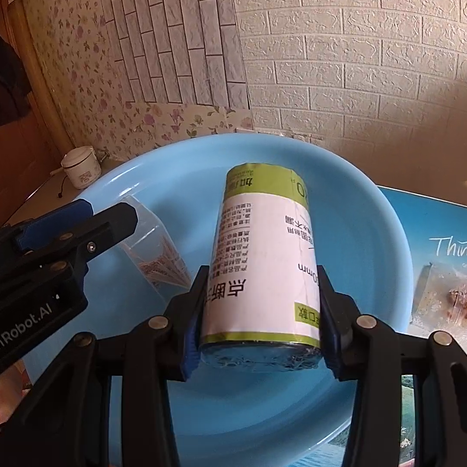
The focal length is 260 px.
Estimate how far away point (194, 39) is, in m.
0.720
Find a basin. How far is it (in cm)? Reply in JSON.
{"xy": [368, 234], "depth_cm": 14.9}
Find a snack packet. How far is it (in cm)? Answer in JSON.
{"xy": [450, 301], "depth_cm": 17.6}
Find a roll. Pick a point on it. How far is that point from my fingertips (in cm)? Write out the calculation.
Where the fingertips would meet: pixel (263, 275), depth ≈ 12.9 cm
Roll: pixel (260, 243), depth ≈ 9.6 cm
Ahead = object depth − fingertip depth = 9.6 − 12.9 = -3.3 cm
Right of the fingertips ≈ -0.1 cm
Down from the fingertips ≈ -2.2 cm
Total distance = √(ahead² + right² + down²) = √((-3.3)² + (-0.1)² + (-2.2)²) = 4.0 cm
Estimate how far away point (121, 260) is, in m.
0.215
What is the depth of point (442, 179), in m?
0.655
